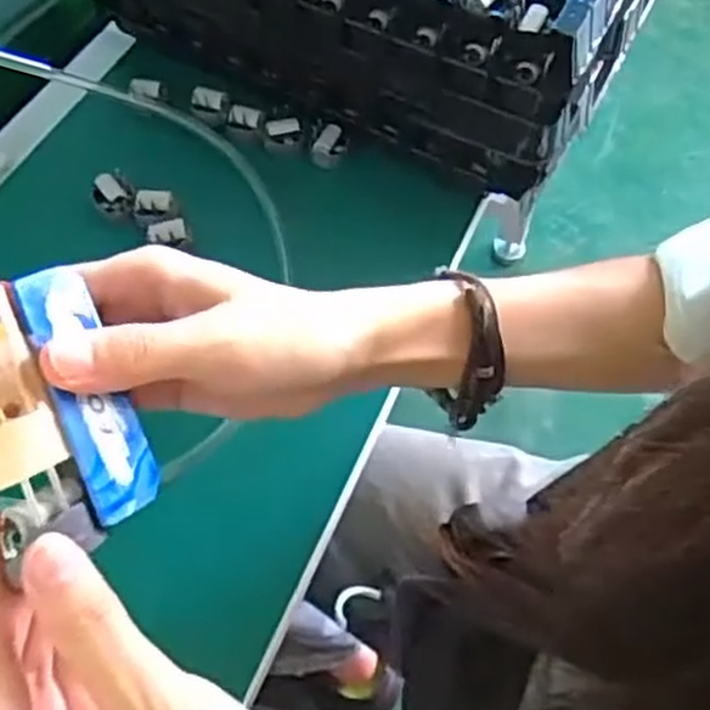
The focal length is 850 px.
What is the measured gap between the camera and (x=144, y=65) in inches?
24.80

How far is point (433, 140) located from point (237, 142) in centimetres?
13.7

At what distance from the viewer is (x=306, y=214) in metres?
0.566

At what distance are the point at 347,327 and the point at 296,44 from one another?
0.928 ft

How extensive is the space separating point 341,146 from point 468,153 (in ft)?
0.305

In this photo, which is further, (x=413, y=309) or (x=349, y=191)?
(x=349, y=191)

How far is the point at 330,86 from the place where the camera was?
0.540 m

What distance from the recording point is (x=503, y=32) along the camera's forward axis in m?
0.447

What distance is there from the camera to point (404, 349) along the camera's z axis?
0.334m

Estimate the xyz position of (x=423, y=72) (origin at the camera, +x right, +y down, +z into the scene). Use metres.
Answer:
(0.042, -0.170, 0.489)

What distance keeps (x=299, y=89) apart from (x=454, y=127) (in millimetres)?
114

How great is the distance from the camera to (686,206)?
1.468 meters

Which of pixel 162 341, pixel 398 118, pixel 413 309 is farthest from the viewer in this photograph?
pixel 398 118

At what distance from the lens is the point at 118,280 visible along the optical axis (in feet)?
0.942

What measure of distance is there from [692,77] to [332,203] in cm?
132.5

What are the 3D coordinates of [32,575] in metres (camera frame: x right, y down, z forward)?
(-0.085, 0.056, 0.245)

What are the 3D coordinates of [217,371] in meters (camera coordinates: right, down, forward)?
(-0.044, 0.003, 0.280)

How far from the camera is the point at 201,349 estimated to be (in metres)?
0.274

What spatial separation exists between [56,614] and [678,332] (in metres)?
0.277

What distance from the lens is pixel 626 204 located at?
58.04 inches

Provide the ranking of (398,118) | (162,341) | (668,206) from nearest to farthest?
(162,341)
(398,118)
(668,206)

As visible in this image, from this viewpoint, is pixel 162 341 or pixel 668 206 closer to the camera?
pixel 162 341
